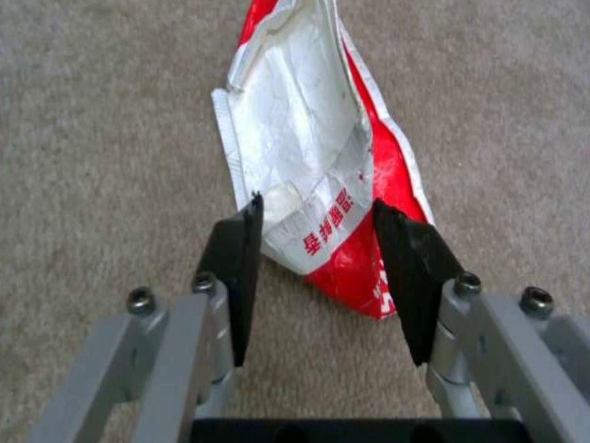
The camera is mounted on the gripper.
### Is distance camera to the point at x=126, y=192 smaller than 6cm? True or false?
False.

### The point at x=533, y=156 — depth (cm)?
I'd estimate 25.1cm.

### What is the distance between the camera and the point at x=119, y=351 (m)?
0.065m from the camera.

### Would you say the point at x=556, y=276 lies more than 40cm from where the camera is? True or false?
False.

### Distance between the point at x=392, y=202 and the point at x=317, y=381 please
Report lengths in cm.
Close to 7.4cm.

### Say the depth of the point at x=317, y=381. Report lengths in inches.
The camera is 5.5in from the point at x=317, y=381.

